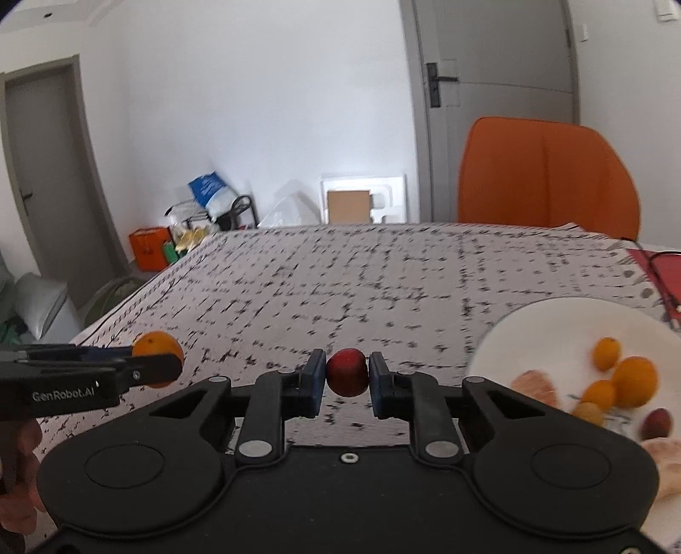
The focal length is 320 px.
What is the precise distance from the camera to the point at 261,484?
0.151ft

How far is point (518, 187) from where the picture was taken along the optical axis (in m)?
0.60

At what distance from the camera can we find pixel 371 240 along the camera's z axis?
1.422ft

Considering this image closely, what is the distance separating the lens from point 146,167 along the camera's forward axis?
6.396 ft

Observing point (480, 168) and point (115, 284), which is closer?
point (480, 168)

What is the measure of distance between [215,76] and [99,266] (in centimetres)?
180.6

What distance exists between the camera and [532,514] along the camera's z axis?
0.03 meters

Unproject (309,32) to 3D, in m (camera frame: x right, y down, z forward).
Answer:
(-0.211, -1.306, 1.286)

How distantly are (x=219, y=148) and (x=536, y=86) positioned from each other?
1856 millimetres

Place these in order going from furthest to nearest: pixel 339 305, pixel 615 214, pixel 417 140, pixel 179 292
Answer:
pixel 417 140 > pixel 615 214 > pixel 179 292 > pixel 339 305

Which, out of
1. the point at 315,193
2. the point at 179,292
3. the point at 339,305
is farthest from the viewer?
the point at 315,193

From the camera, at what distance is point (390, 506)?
0.139 ft

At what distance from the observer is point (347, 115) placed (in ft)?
4.94

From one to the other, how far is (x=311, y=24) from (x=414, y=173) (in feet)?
3.29

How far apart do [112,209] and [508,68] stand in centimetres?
297.3

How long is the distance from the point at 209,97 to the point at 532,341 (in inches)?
81.86

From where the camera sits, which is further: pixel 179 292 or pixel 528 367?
pixel 179 292

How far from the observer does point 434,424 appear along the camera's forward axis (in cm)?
6.6

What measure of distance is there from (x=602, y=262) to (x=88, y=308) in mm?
2956

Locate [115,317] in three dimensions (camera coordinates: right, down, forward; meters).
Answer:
(-0.316, 0.049, 0.343)

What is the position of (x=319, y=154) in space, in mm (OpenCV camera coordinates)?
(-171, -699, 1662)

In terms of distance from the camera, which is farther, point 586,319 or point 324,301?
point 324,301

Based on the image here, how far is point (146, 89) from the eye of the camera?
160.9 cm
